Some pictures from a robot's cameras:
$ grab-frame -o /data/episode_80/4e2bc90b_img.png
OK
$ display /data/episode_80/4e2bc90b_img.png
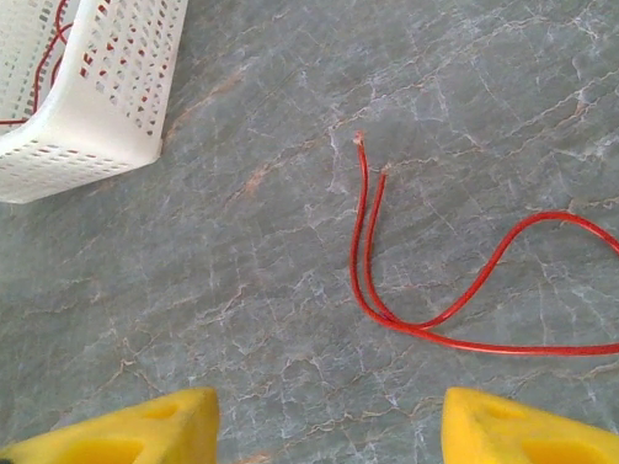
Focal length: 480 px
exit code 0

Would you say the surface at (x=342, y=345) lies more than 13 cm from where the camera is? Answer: yes
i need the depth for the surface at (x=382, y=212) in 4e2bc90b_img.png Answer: 26.1 cm
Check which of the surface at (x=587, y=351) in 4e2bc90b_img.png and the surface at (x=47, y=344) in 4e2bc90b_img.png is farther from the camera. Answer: the surface at (x=47, y=344) in 4e2bc90b_img.png
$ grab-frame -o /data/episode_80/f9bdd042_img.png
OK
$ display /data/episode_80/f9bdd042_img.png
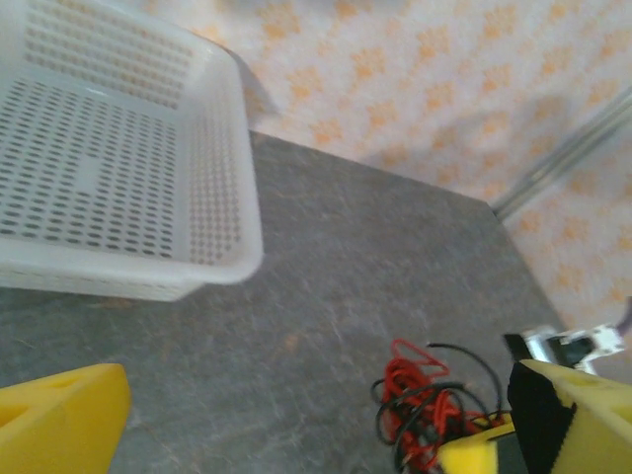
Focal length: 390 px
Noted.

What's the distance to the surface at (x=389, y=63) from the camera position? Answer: 55.7 cm
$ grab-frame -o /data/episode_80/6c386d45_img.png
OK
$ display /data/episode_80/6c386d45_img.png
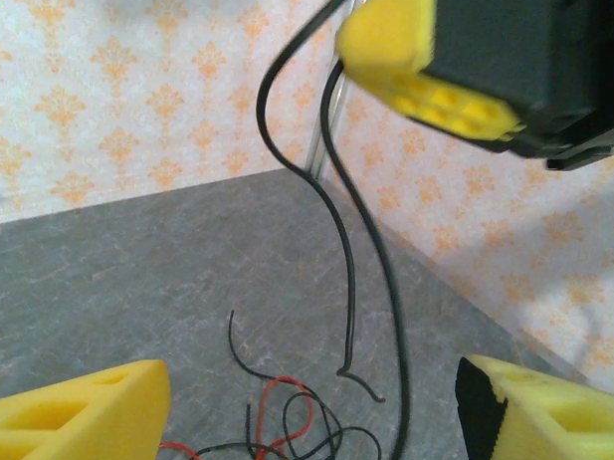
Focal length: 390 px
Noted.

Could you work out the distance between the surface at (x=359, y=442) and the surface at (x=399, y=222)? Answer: 46.5 cm
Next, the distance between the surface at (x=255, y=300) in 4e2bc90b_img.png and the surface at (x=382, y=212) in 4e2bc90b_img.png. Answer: 9.2 cm
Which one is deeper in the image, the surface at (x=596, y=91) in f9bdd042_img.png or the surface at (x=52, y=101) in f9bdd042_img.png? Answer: the surface at (x=596, y=91) in f9bdd042_img.png
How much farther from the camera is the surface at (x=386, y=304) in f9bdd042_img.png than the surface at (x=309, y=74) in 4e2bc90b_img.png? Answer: 16.9 cm
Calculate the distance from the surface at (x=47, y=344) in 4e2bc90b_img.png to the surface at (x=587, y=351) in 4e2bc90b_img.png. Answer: 37.5 cm
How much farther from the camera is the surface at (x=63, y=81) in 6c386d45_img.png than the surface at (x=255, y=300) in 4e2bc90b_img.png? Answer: 20.8 cm
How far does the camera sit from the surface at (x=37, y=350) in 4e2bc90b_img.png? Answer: 38.8 cm
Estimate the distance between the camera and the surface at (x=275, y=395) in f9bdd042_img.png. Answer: 35.1 cm
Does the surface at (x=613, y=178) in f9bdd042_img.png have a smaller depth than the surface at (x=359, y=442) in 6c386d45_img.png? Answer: no
